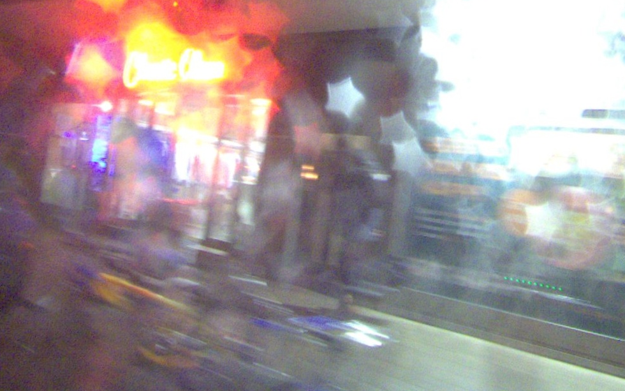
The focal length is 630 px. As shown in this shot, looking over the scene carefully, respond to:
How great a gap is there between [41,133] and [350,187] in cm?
927

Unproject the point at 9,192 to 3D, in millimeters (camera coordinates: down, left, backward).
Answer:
(-25, 2518, -5578)

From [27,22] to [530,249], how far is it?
32.3 feet

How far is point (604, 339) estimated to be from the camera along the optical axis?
18.9 ft

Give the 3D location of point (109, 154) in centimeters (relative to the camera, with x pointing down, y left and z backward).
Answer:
(-71, 368, -1203)

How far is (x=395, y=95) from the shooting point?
7679 mm

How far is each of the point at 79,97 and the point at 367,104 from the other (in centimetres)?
719

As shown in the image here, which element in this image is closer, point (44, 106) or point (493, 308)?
point (493, 308)

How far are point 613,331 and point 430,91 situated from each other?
3279mm

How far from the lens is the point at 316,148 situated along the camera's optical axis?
8.99 metres

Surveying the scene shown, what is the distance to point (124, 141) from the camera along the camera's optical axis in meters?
12.1

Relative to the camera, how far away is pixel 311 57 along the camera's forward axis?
8.81 meters

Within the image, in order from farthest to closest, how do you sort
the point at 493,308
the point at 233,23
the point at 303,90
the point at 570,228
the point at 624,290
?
the point at 303,90 > the point at 493,308 > the point at 570,228 > the point at 624,290 > the point at 233,23

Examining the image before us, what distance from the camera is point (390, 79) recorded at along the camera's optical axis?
25.7ft

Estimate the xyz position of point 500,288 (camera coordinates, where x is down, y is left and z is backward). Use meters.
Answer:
(0.96, -2.03, -6.57)

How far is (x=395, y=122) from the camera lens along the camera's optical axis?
25.3 feet

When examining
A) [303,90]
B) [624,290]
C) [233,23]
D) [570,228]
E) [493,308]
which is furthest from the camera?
[303,90]

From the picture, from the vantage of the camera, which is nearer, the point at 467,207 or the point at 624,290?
the point at 624,290

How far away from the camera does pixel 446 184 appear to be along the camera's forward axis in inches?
282

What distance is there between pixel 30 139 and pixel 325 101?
8.24m

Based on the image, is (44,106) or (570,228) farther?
(44,106)

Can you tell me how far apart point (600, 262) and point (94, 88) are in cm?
990

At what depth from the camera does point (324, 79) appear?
28.2 ft
